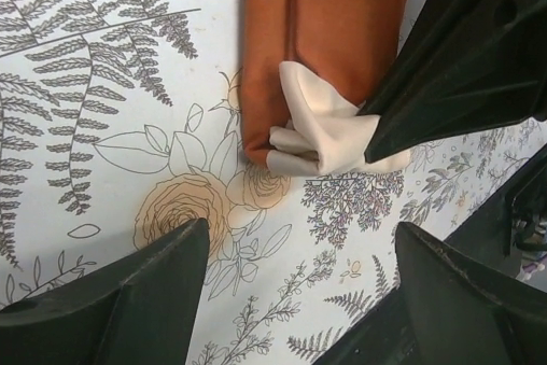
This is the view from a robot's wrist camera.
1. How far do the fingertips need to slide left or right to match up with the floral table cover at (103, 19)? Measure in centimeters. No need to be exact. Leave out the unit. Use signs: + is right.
-6
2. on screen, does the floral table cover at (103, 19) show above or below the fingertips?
above
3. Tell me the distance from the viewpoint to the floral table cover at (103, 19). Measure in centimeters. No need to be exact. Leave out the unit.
13
